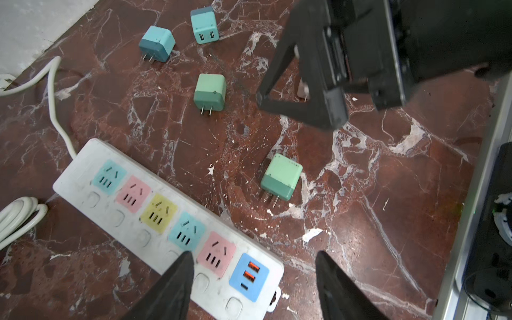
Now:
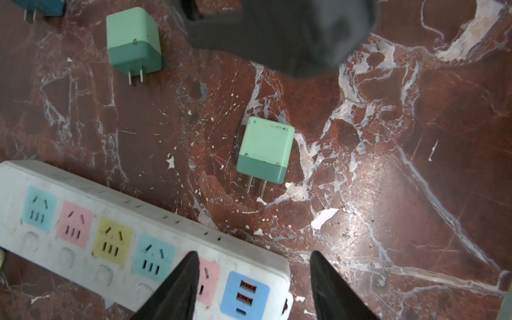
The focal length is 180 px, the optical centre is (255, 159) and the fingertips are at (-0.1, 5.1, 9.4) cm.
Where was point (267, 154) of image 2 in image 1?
[283, 178]
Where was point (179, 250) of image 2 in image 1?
[209, 229]
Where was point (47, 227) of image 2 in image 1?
[110, 191]
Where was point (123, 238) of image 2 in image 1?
[168, 212]
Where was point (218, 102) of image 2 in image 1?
[254, 140]
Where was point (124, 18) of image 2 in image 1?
[212, 77]
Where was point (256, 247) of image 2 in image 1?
[261, 245]
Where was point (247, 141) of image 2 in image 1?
[271, 166]
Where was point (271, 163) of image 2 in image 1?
[285, 184]
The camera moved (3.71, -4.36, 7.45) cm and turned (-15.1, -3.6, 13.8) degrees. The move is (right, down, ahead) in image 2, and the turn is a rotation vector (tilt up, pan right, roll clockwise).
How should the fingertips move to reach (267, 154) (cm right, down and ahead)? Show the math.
In image 1: (283, 178)
Lens distortion: small, but non-square pixels can throw off triangulation
Depth ≈ 14.6 cm
Right of the camera = (x - centre x) * depth / focal length = (267 - 255) * 14.6 / 180 = 1.0 cm
Down from the camera = (y - centre y) * depth / focal length = (154 - 159) * 14.6 / 180 = -0.4 cm
Offset = (right, down, depth) - fingertips = (1.0, -0.4, 14.6) - (-0.1, 5.1, 9.4) = (1.1, -5.5, 5.2) cm
Would the fingertips close on that exact spot? no
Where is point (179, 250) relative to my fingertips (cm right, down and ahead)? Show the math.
In image 1: (209, 229)
Lens distortion: small
With the camera's turn undone = (209, 229) rotated by (15.1, 3.6, -13.8) degrees = (235, 185)
Shift in y = 185 - 250 = -65 px
Pixels from centre = 185 - 159 = 26 px
Depth = (focal length * move down - pixels from centre * move ahead) / shift = (180 * (-4.36) - 26 * 7.45) / (-65) = (-784.8 - 193.7) / (-65) = -978.5 / (-65) = 15.1 cm
Right of the camera ≈ -6.3 cm
Down from the camera ≈ 7.2 cm
Offset = (right, down, depth) - fingertips = (-6.3, 7.2, 15.1) - (-0.1, 5.1, 9.4) = (-6.2, 2.1, 5.7) cm
Would the fingertips close on that exact spot? no
